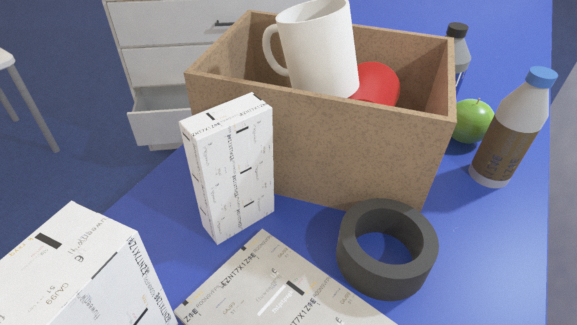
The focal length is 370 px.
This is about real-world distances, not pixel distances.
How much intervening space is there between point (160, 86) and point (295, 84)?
4.045 feet

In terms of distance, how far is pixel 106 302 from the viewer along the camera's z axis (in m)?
0.268

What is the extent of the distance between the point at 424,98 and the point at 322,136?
230 millimetres

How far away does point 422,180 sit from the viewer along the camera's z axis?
1.394ft

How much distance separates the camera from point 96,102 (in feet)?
6.487

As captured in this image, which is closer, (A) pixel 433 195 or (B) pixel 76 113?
(A) pixel 433 195

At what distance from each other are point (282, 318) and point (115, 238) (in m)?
0.195

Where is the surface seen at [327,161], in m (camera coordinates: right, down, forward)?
(0.047, -0.001, 0.449)

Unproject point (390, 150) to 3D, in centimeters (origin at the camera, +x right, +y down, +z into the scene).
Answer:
(11.3, -1.3, 41.0)

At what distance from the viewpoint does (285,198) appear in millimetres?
514

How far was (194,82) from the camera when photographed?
0.431 meters

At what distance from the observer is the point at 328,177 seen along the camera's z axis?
1.529ft

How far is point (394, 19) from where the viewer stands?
97.3 centimetres

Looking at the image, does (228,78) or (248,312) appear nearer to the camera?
(248,312)

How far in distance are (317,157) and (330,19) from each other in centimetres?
15.7

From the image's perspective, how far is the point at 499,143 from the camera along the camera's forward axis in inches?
19.25

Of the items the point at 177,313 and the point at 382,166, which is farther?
the point at 382,166

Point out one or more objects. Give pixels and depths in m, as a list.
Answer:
- mug (316, 47): 0.408 m
- bottle (513, 129): 0.467 m
- box (231, 164): 0.390 m
